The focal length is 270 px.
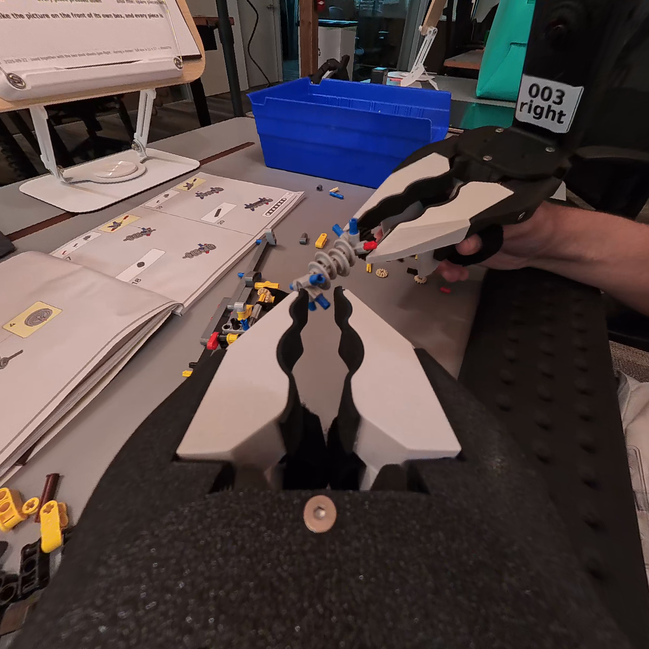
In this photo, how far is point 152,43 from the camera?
356mm

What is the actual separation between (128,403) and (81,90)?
1.202 feet

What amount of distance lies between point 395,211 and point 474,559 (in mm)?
189

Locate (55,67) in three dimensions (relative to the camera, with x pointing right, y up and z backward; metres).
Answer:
(-0.280, 0.267, -0.283)

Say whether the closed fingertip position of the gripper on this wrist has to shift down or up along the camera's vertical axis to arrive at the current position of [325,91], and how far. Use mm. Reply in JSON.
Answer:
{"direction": "up", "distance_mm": 449}

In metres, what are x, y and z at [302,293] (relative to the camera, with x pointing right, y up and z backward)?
(-0.010, 0.015, -0.126)

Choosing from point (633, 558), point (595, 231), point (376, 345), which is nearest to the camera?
point (376, 345)

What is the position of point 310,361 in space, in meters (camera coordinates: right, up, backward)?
(-0.012, -0.030, -0.223)

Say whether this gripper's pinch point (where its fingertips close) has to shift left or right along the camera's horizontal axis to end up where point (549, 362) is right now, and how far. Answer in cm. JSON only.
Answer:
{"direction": "right", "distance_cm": 16.8}

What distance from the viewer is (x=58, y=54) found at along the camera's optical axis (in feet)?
0.952

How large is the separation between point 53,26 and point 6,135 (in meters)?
1.679

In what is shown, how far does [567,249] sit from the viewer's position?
9.61 inches

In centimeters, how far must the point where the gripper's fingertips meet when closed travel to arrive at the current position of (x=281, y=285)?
14.0

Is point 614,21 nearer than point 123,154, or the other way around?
point 614,21

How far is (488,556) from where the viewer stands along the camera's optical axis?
0.045m

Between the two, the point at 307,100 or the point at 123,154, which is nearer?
the point at 123,154

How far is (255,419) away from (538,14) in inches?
9.84

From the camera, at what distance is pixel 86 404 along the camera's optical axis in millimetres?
192

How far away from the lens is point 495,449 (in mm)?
65

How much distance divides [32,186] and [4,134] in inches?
60.42

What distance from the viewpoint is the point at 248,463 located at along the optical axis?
63mm

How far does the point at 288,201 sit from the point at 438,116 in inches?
13.25

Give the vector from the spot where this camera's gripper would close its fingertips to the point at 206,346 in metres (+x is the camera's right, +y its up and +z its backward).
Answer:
(-0.096, -0.033, -0.068)

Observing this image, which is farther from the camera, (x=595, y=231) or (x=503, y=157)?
(x=595, y=231)

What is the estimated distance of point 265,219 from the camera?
36.3cm

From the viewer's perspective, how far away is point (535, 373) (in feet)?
0.642

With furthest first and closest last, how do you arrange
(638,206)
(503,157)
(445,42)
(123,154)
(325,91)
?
(445,42), (638,206), (325,91), (123,154), (503,157)
